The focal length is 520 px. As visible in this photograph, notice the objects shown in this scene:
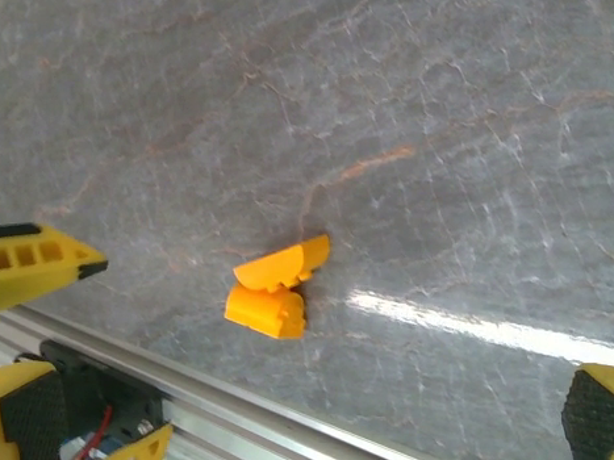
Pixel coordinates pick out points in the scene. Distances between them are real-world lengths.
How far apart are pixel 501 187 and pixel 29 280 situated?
0.242 m

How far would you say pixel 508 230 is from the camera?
277 mm

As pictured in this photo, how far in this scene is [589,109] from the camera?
0.243 m

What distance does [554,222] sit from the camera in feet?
0.863

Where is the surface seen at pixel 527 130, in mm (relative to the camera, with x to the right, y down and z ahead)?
(114, -51, 261)

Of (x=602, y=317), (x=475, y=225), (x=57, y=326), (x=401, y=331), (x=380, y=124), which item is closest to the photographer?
(x=602, y=317)

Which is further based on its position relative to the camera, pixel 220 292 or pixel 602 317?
pixel 220 292

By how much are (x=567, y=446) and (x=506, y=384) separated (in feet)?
0.138

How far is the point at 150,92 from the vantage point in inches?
16.58

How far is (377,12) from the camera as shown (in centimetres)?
29.4

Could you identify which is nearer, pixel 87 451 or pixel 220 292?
pixel 220 292

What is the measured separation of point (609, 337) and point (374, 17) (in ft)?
0.706

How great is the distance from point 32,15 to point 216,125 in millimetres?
275

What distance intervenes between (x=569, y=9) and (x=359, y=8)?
0.117m

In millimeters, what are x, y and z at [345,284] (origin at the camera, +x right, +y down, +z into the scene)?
(25, 36, 346)

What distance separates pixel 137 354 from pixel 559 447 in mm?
369

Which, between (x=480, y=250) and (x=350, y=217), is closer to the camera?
(x=480, y=250)

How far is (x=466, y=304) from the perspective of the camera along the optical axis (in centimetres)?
30.0

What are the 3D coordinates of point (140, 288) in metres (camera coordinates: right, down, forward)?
(-0.154, 0.053, 0.479)

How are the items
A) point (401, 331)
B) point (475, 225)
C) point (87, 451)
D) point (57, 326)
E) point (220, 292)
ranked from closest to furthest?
1. point (475, 225)
2. point (401, 331)
3. point (220, 292)
4. point (87, 451)
5. point (57, 326)

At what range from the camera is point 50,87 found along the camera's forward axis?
0.505m

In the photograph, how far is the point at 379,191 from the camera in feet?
1.041

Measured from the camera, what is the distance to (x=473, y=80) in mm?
271
